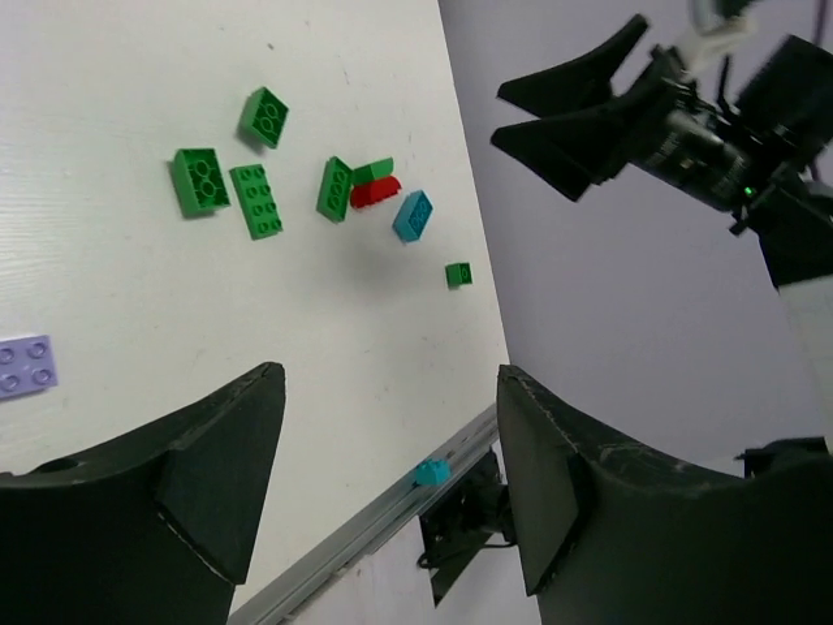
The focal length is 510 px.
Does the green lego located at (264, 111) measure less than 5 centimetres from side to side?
Yep
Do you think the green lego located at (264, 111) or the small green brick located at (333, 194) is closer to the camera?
The green lego
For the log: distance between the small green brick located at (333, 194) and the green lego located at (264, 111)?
Approximately 11.2 centimetres
